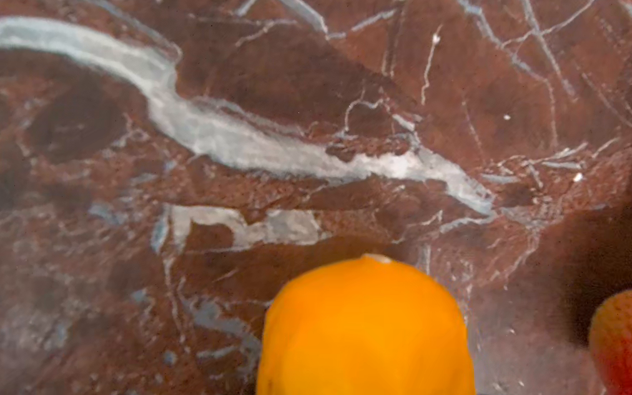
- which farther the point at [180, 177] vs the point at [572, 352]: The point at [572, 352].
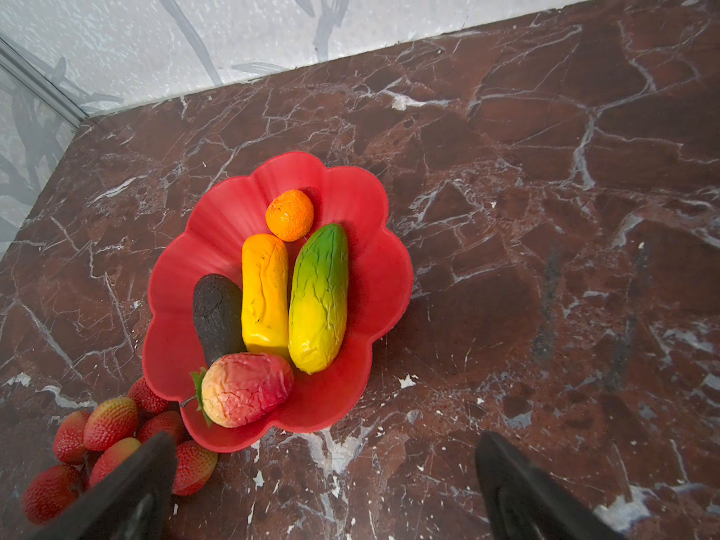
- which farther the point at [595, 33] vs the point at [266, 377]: The point at [595, 33].
